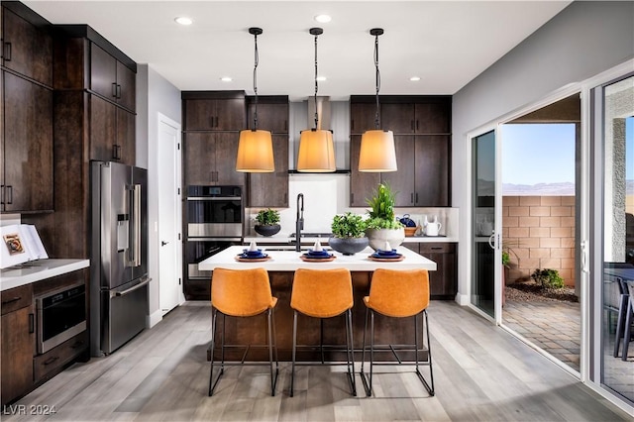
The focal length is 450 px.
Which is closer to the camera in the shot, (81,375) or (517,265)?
(81,375)

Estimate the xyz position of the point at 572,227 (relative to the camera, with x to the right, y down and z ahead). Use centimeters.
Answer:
(401, 26, 711)

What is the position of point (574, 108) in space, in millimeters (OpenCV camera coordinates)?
(3375, -1346, 5934)

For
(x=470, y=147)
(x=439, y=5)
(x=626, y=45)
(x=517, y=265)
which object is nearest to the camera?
(x=626, y=45)

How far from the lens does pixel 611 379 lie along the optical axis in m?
3.12

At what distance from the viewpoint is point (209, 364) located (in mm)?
3783

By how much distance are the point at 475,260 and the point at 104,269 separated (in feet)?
13.9

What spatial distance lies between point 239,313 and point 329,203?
145 inches

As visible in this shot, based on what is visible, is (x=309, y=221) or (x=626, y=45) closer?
(x=626, y=45)

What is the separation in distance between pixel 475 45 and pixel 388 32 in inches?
36.1

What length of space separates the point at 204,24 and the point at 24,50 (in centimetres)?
138

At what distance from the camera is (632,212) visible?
115 inches

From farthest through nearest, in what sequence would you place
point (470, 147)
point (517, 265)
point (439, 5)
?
point (517, 265), point (470, 147), point (439, 5)

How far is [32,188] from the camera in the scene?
358 cm

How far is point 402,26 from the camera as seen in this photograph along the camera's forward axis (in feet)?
12.5

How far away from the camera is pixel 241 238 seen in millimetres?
6023

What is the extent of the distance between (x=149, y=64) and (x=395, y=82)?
2.92 m

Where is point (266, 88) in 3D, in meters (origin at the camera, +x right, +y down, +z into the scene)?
(-0.66, -1.62, 6.00)

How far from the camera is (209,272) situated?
20.0 ft

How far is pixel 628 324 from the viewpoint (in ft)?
9.77

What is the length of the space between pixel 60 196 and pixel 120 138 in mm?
896

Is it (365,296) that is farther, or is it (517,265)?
(517,265)

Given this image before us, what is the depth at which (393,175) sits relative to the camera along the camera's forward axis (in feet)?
21.3
